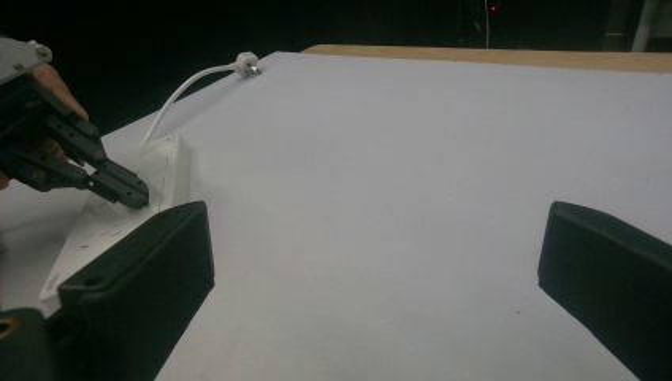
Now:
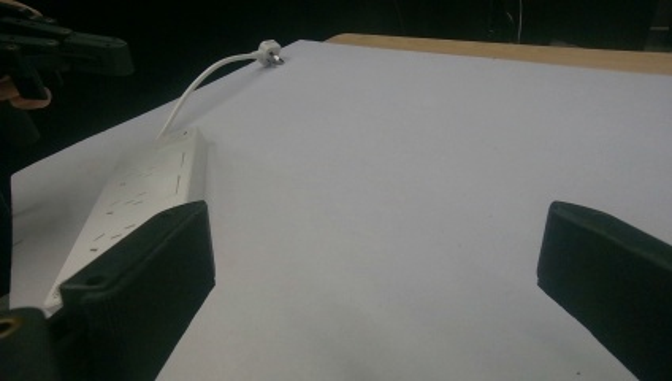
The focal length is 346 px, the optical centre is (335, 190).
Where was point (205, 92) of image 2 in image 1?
[184, 104]
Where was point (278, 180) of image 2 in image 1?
[259, 179]
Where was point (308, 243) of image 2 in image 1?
[289, 232]
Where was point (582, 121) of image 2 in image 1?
[534, 113]
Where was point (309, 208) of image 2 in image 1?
[290, 202]
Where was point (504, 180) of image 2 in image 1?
[466, 166]
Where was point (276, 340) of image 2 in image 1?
[263, 317]
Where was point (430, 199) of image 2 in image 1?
[400, 187]
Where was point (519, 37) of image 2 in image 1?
[487, 43]
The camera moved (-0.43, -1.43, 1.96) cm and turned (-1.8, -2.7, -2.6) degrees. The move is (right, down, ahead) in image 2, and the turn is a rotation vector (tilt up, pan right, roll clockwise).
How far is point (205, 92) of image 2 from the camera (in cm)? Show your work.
Match in image 1: (184, 104)
Lens distortion: small
Without the rotation = (184, 104) rotated by (1.8, 2.7, 2.6) degrees = (206, 88)
Shift in y = 88 - 92 = -4 px, too small to triangulate
Depth ~ 54.8 cm
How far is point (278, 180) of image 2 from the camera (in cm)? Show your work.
Match in image 1: (259, 179)
Lens distortion: small
Without the rotation = (259, 179) rotated by (1.8, 2.7, 2.6) degrees = (277, 165)
Shift in y = 165 - 180 = -15 px
Pixels from centre = 165 - 190 = -25 px
Depth = (focal length * move down - pixels from centre * move ahead) / shift = (346 * (-1.43) - (-25) * 1.96) / (-15) = (-494.78 - (-49)) / (-15) = -445.78 / (-15) = 29.7 cm
